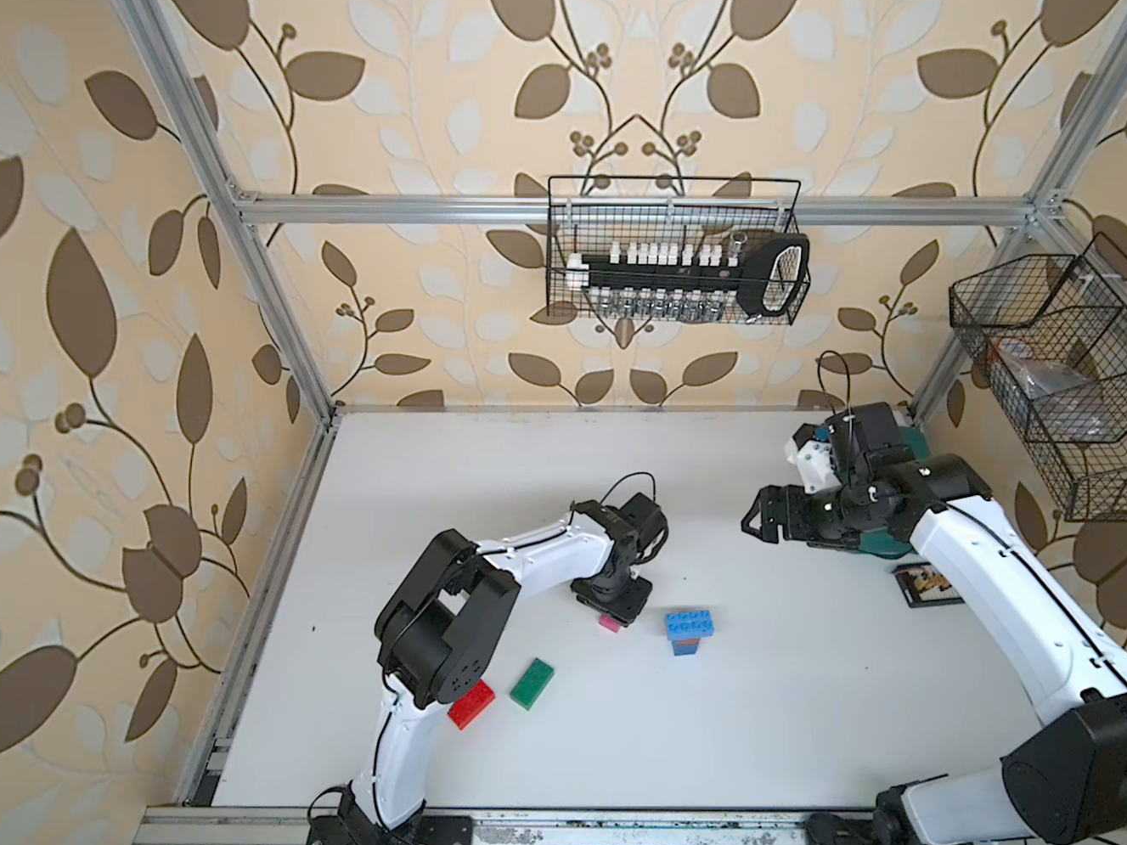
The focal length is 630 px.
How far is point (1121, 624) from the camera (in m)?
0.81
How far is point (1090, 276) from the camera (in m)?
0.80
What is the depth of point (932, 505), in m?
0.54
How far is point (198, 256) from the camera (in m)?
0.89
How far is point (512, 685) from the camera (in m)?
0.88
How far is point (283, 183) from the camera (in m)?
0.92
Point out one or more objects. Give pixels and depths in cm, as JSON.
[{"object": "dark green lego brick", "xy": [534, 677], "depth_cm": 87.8}, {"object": "black socket tool set", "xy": [751, 274], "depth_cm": 84.8}, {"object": "back wire basket", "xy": [586, 215], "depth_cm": 92.6}, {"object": "plastic bag in basket", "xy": [1062, 402], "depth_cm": 71.0}]
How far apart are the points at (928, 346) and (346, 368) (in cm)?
108.7
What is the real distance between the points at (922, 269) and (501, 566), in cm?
88.8
